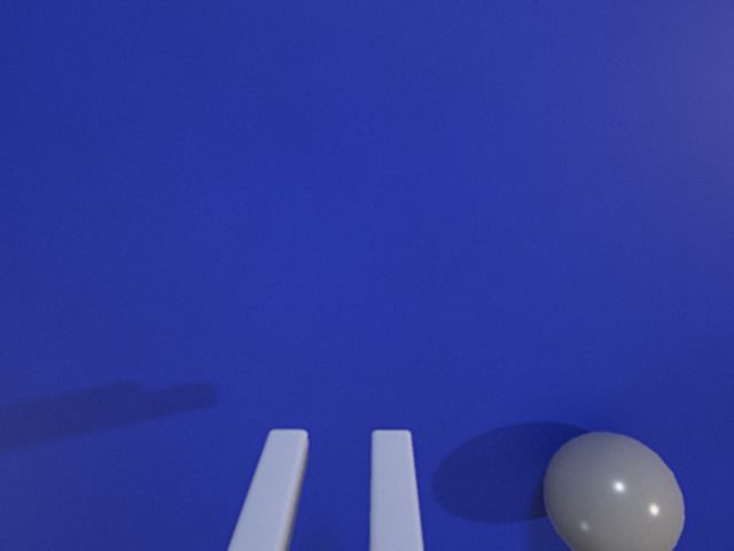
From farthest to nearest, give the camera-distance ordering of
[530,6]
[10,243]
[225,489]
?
1. [225,489]
2. [10,243]
3. [530,6]

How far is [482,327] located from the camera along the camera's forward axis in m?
0.182

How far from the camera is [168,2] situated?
157mm

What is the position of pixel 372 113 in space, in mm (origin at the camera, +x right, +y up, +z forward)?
(2, 52, 164)

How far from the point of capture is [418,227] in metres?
0.173

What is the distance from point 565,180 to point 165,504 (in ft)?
0.640

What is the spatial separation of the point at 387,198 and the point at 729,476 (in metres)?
0.168

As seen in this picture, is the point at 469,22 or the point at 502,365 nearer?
the point at 469,22

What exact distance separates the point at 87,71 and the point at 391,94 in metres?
0.097

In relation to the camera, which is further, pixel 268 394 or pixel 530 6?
pixel 268 394

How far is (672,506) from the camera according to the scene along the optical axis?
0.511ft

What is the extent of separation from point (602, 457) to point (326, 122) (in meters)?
0.139

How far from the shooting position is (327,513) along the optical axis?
0.674 ft

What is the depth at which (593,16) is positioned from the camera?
15.4 centimetres

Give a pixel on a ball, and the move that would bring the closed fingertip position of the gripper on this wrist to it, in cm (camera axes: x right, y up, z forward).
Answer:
[613,495], offset (8.2, -2.3, 2.2)

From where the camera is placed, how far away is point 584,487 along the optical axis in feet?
0.527

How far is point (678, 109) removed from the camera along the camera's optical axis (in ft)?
0.525

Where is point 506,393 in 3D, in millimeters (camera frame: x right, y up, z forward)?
(51, -43, 188)
